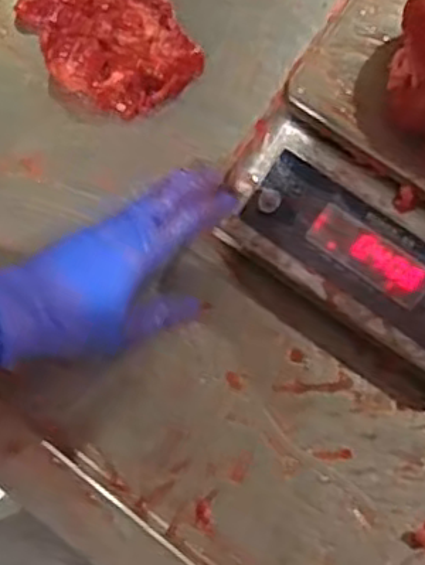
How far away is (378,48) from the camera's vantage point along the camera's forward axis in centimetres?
52.9

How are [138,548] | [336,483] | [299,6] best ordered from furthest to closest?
[299,6], [336,483], [138,548]

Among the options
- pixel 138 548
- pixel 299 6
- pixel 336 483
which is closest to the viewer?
pixel 138 548

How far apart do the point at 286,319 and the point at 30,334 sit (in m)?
0.214

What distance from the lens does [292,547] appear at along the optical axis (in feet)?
1.843

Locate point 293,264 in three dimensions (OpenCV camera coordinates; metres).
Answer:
(0.056, -0.014, 0.573)

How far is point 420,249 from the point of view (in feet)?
1.799

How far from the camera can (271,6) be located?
2.182 ft

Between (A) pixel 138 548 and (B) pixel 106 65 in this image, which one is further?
(B) pixel 106 65

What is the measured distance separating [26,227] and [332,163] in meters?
0.223

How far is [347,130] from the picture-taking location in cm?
51.5

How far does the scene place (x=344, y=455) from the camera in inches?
22.87

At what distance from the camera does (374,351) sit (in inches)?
23.61

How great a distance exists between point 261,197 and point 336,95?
0.284 feet

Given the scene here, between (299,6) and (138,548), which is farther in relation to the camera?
(299,6)

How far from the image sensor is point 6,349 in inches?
17.63

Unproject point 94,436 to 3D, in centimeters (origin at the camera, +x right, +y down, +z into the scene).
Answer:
(-8.0, 10.3, 55.6)

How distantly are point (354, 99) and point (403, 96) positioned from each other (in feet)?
0.098

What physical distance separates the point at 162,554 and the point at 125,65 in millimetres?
342

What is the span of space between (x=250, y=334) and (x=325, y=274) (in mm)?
71

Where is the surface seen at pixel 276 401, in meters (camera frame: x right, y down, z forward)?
(0.044, 0.082, 0.583)

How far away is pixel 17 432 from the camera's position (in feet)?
1.762
